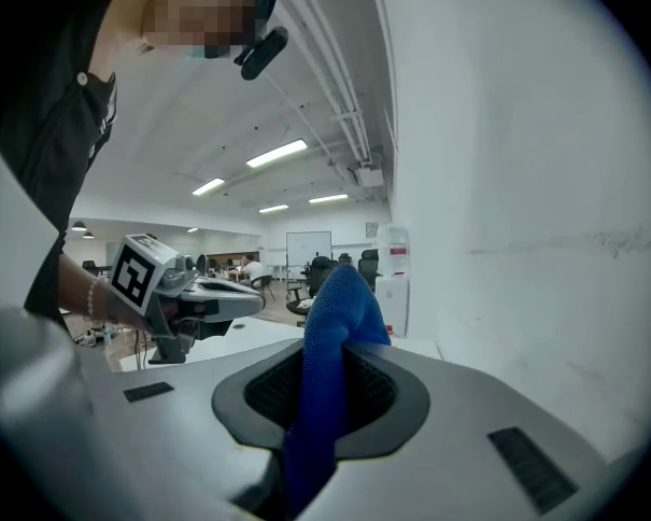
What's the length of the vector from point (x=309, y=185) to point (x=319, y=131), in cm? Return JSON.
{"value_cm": 227.1}
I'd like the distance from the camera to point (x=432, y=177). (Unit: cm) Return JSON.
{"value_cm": 50.7}
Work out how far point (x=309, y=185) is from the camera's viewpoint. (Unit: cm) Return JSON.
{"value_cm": 493.1}
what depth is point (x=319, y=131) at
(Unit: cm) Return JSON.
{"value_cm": 269.7}
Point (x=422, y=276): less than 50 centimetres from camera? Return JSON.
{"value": false}
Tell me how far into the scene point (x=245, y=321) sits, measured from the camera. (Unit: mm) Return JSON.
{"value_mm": 727}
